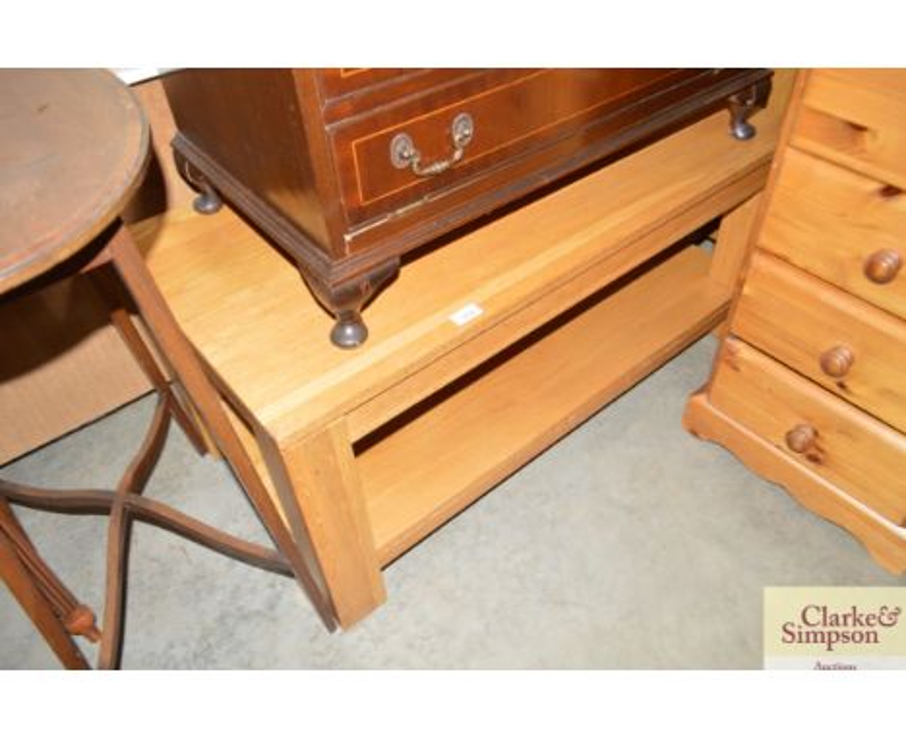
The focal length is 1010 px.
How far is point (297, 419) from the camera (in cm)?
121.8
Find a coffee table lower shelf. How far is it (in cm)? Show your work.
Position in the image: (523, 401)
Endpoints: (275, 498), (709, 281)
Size in the image = √((709 − 275)² + (498 − 281)²) = 485 px
Physical size ≈ 80.0 cm
Distance = focal length × physical size / size in the image = 1010 × 80.0 / 485 = 166.6 cm
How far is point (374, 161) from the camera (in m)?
1.20
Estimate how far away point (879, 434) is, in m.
1.47
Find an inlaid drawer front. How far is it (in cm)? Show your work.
Position in the image: (496, 128)
Endpoints: (337, 171), (736, 74)
Size in the image = √((736 − 337)² + (171 − 74)²) = 411 px
Physical size ≈ 52.0 cm
Distance = focal length × physical size / size in the image = 1010 × 52.0 / 411 = 127.8 cm
